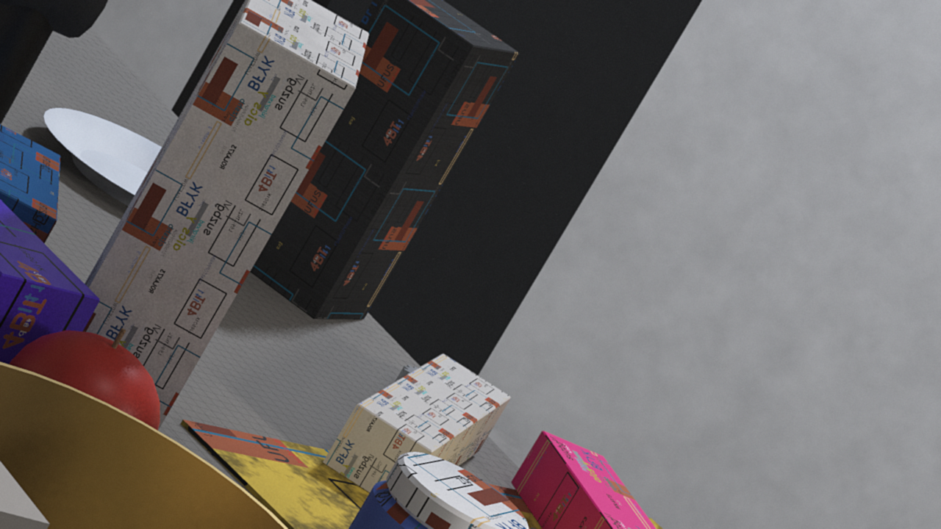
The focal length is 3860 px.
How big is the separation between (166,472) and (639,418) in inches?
125.08

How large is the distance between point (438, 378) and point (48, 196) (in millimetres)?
300

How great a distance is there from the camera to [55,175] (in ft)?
6.773

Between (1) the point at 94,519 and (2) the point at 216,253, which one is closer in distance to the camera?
(1) the point at 94,519

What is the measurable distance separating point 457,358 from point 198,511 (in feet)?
6.904

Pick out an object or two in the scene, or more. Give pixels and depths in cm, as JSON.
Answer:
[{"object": "box", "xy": [384, 156], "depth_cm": 233.8}]

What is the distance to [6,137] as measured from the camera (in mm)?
2083

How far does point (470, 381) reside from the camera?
2.248 metres

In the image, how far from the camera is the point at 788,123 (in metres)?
4.687

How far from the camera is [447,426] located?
2138 millimetres

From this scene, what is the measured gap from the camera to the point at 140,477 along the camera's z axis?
63.72 inches

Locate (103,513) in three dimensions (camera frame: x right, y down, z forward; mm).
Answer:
(-154, 105, 1623)

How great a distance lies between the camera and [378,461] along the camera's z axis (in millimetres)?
2087

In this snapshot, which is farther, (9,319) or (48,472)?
(9,319)

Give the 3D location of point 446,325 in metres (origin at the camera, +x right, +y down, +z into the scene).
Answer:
(-0.023, 0.058, 3.686)

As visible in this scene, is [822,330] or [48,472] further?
[822,330]

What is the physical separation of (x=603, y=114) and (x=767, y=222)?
3.554ft

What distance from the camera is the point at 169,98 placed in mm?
4845
